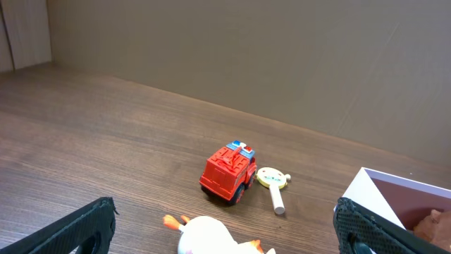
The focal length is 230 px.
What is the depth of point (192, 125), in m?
0.501
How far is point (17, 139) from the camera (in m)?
0.344
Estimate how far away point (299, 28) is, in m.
0.515
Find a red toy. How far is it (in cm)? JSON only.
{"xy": [230, 168], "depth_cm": 29.8}
